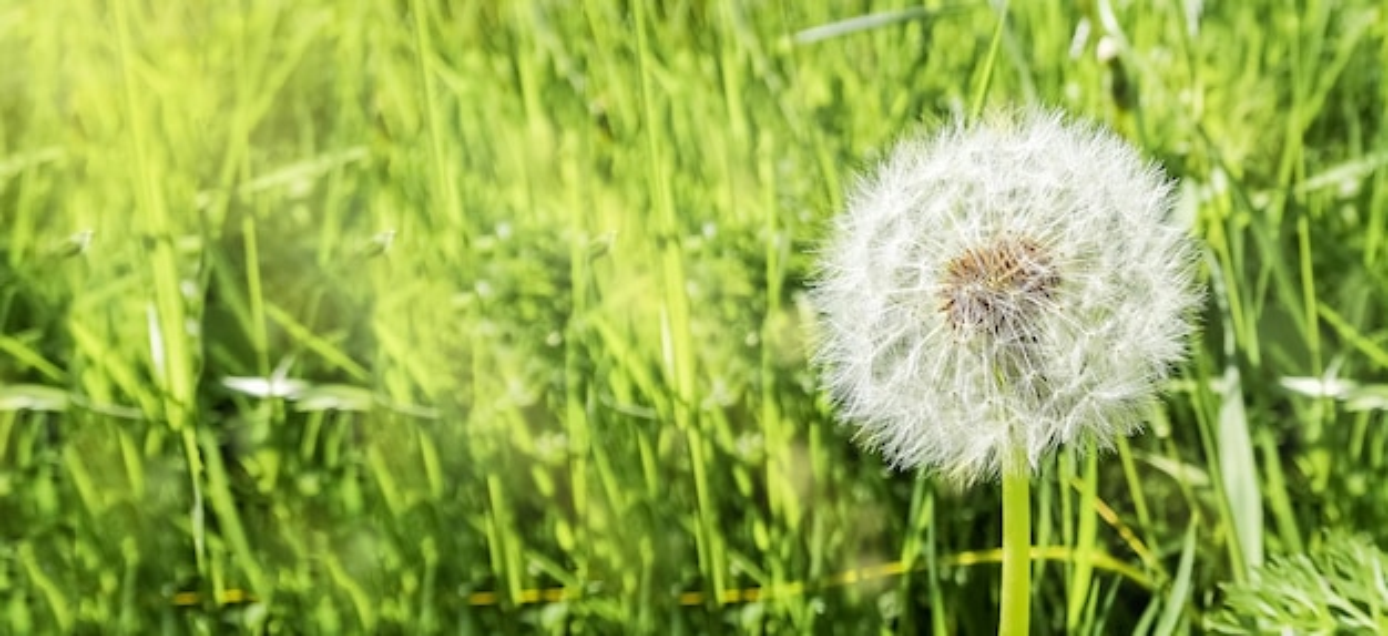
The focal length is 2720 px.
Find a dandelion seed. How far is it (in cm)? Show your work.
Pixel: (1003, 293)
Endpoints: (834, 399), (1167, 187)
Span in pixels = √((1167 - 834)² + (399 - 187)²) = 395 px
Actual span ≈ 4.5 cm
Distance = focal length × actual span / span in pixels = 2720 × 4.5 / 395 = 31.0 cm
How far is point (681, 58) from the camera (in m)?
0.387
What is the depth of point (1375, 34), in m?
0.387
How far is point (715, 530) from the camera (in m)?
0.373
